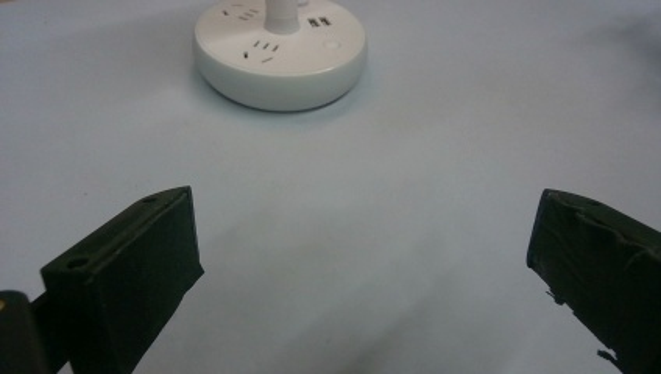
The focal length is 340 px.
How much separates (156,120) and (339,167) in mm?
113

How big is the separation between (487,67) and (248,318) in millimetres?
262

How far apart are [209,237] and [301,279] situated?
0.156 feet

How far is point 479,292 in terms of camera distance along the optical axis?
0.153m

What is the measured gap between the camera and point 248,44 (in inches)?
8.28

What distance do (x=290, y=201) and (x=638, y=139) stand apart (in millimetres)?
249

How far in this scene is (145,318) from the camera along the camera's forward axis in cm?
6.8

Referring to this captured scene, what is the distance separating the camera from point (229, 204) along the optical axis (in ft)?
0.555

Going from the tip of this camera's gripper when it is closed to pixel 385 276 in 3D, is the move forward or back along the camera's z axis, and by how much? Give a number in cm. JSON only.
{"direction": "forward", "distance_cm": 4.1}

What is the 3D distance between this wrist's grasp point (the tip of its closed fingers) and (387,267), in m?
0.057

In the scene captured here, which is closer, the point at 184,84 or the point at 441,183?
the point at 441,183

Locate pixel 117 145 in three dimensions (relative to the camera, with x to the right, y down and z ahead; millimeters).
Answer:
(-117, -23, 186)

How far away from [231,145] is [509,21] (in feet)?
1.016

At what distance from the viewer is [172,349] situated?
12.7 cm

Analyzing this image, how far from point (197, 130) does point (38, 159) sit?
0.262 feet

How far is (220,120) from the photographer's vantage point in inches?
8.13

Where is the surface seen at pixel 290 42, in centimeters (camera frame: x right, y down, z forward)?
(-2.4, -9.2, 21.5)

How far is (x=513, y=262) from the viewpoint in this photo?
0.165 meters

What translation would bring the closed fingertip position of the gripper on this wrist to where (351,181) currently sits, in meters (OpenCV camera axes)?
(0.002, -0.009, 0.074)

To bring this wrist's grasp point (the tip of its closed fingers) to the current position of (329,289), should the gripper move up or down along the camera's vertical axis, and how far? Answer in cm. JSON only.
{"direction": "down", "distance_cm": 3.8}

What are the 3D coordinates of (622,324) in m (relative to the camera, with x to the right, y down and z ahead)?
(0.056, 0.027, 0.064)

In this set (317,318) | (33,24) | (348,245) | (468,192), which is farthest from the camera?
(33,24)

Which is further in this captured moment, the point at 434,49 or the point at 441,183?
the point at 434,49

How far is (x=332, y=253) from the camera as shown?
0.158 metres

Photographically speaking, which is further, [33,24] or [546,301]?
[33,24]

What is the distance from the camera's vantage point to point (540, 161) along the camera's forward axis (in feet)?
0.696

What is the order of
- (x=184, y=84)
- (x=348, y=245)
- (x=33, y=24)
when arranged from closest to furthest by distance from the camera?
(x=348, y=245), (x=184, y=84), (x=33, y=24)
